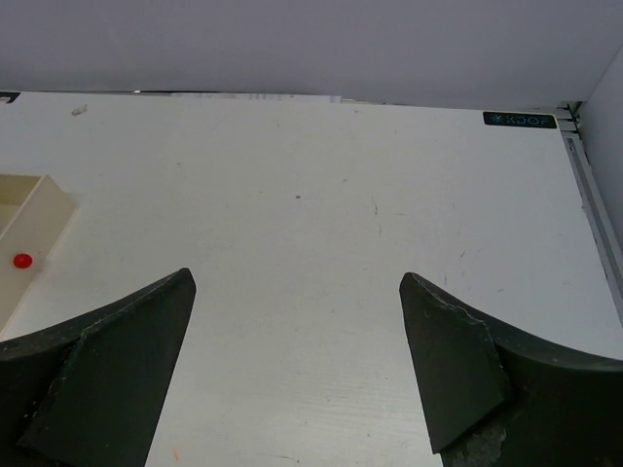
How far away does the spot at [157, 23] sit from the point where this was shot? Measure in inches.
24.9 inches
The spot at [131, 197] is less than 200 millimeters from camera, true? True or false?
false
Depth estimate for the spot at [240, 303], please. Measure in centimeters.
46.0 centimeters
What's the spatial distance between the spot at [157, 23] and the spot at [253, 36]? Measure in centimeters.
16.4 centimeters
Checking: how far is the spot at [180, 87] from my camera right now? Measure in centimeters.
73.2 centimeters
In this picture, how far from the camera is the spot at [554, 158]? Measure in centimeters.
55.8 centimeters
